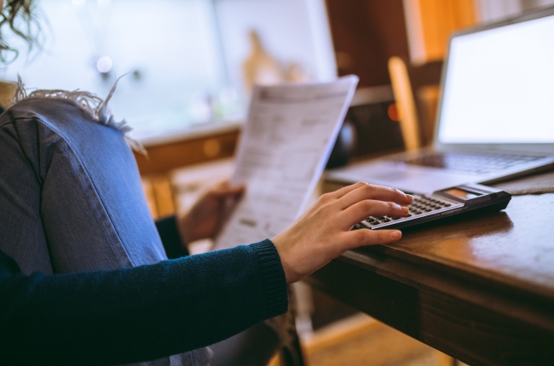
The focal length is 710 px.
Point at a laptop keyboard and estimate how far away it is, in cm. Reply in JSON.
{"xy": [470, 161], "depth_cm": 105.9}
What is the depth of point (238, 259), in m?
0.736
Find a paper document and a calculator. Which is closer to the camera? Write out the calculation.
Paper document: at (284, 156), depth ≈ 106.0 cm
Calculator: at (442, 206), depth ≈ 77.4 cm
Compare the depths: 77.4 < 106.0
Answer: calculator
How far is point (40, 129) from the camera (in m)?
0.737
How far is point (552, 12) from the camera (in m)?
0.974
